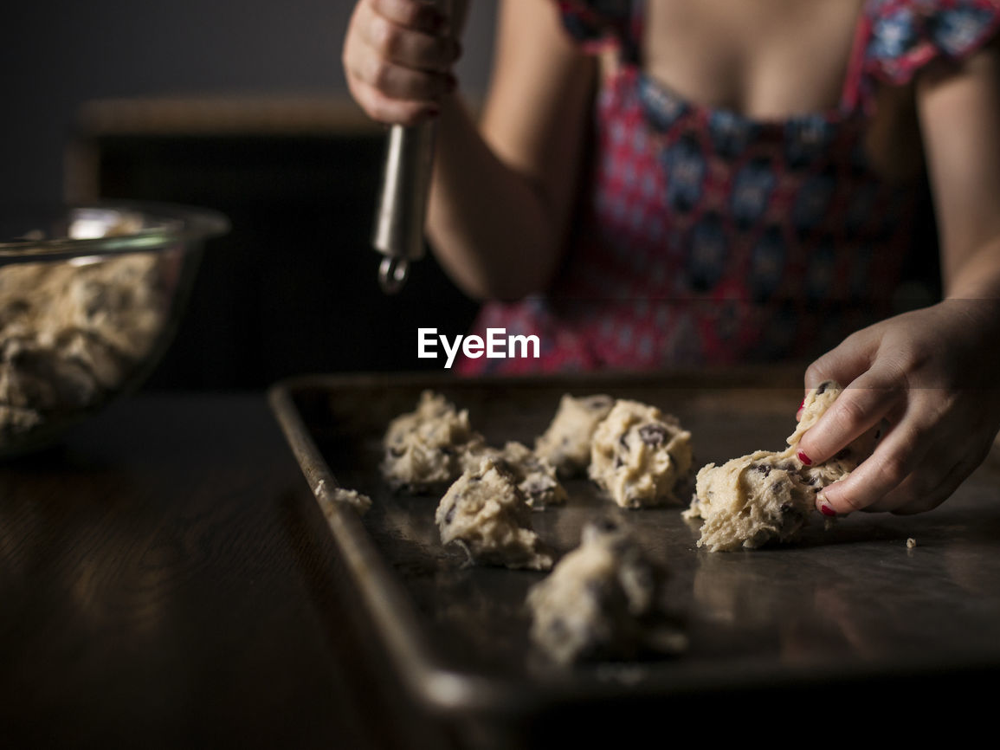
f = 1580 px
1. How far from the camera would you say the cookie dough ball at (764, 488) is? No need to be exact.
57 cm, roughly.
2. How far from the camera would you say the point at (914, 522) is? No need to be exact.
59 cm, roughly.
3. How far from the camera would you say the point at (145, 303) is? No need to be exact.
67 cm, roughly.
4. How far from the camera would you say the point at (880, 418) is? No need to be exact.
55 cm, roughly.
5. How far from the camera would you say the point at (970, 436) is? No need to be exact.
57 cm, roughly.
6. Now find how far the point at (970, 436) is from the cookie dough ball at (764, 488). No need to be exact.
The distance is about 8 cm.
